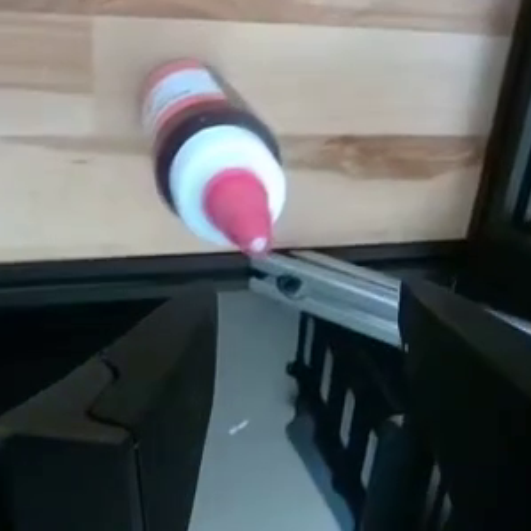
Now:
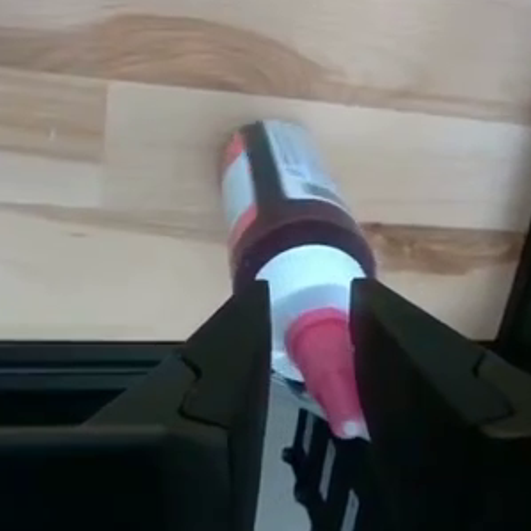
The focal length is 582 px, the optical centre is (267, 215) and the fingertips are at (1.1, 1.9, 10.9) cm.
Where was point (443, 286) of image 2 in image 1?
[412, 190]
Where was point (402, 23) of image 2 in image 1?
out of view
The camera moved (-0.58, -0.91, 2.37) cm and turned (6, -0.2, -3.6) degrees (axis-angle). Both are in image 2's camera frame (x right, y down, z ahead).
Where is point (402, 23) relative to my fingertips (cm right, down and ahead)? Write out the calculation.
Same point in image 1: out of view, so can't triangulate
Depth by eye ≈ 21.0 cm
Right of the camera = (x - centre x) · depth / focal length = (402 - 267) · 21.0 / 582 = 4.9 cm
Down from the camera = (y - centre y) · depth / focal length = (23 - 215) · 21.0 / 582 = -6.9 cm
Offset = (right, down, depth) - fingertips = (4.9, -6.9, 21.0) - (1.1, 1.9, 10.9) = (3.8, -8.8, 10.1) cm
Between the fingers? no
